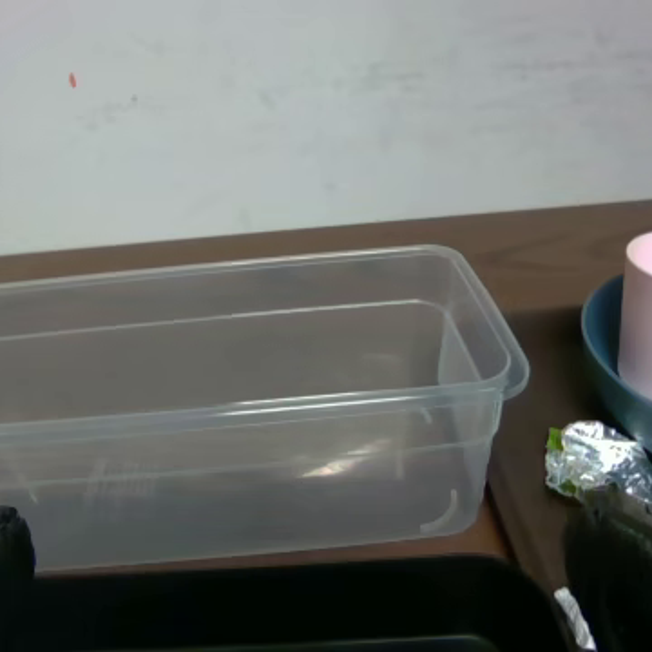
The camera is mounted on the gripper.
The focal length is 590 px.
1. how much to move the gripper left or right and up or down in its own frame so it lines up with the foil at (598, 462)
right 15.0cm, then down 11.5cm
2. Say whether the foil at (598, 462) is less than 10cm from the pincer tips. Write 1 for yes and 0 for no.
0
